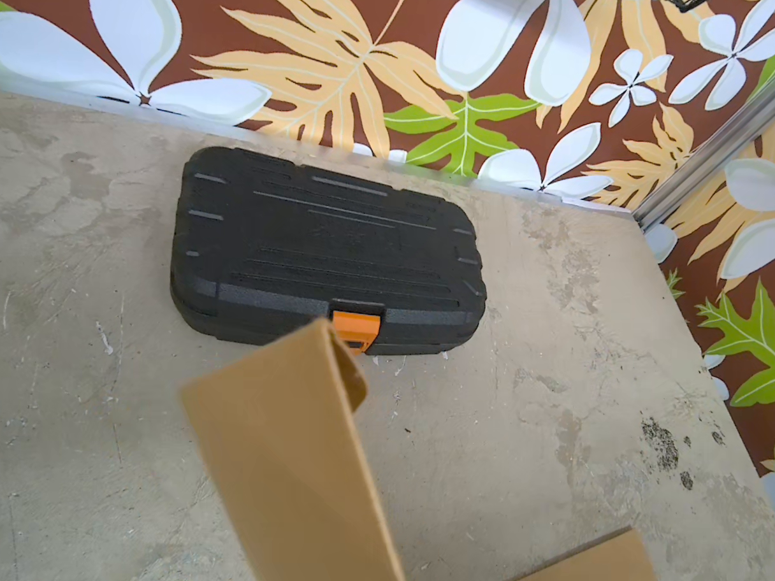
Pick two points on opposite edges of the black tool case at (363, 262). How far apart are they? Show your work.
Actual size ≈ 23.0 cm
Edge pixels: (174, 236), (481, 279)
Apparent size = √((481 - 174)² + (279 - 236)²) = 310 px
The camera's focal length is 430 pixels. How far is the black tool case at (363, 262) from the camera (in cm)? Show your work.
Distance from the camera = focal length · actual size / apparent size = 430 · 23.0 / 310 = 31.9 cm
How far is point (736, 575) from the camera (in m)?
0.436
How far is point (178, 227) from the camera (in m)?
0.288
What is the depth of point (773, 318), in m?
0.574
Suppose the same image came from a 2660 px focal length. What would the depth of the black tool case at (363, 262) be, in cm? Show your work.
Distance from the camera = focal length · actual size / apparent size = 2660 · 23.0 / 310 = 197.4 cm
